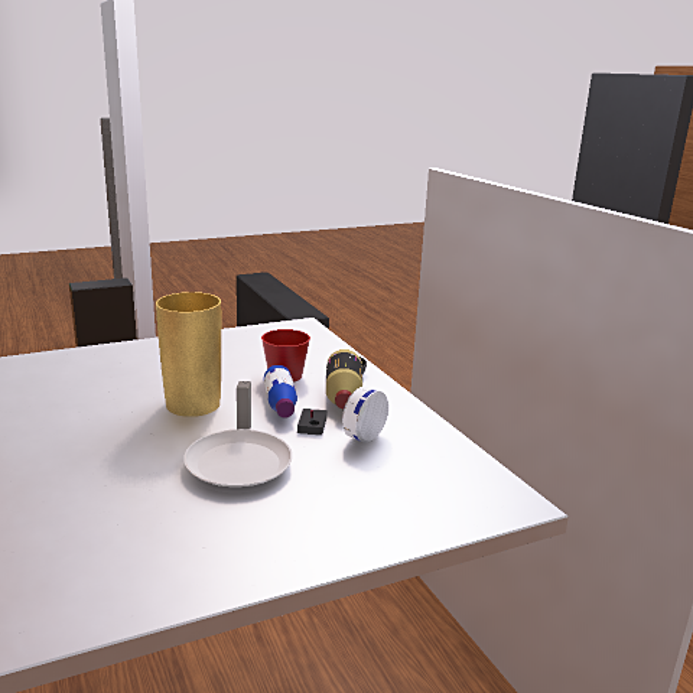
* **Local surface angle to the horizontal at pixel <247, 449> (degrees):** 1
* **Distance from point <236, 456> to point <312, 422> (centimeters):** 15
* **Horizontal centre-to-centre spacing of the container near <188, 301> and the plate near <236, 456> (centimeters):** 22
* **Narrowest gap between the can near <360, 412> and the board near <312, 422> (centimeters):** 4
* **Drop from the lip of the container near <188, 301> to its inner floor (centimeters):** 18
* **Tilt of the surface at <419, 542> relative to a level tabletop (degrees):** 0
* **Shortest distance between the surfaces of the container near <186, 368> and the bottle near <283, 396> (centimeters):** 8
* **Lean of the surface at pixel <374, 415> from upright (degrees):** 0
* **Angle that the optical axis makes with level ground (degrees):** 22
